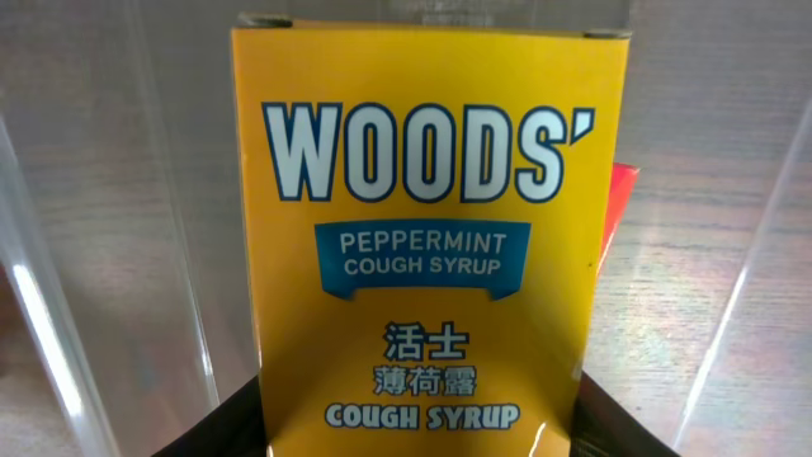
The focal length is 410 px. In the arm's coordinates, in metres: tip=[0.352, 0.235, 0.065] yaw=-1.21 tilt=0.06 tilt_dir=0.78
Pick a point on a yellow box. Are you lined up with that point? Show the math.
Yellow box: pixel (426, 133)
Where the gripper would land: (407, 246)
Gap right in the image ≈ 0.005 m
Gap up in the image ≈ 0.058 m
Image right, in the arm's axes = (cos(yaw), sin(yaw)) = (cos(-1.21), sin(-1.21)) = (0.353, -0.936)
Image up, in the arm's axes = (-sin(yaw), cos(yaw)) = (0.936, 0.353)
Move = gap right × image right + gap up × image up = 0.005 × (0.353, -0.936) + 0.058 × (0.936, 0.353) = (0.056, 0.016) m
Target = tip + move = (0.352, 0.235) + (0.056, 0.016) = (0.408, 0.251) m
Length of the move = √(0.056² + 0.016²) = 0.058 m
Lined up (within 0.02 m)? 0.058 ≥ 0.02, so no
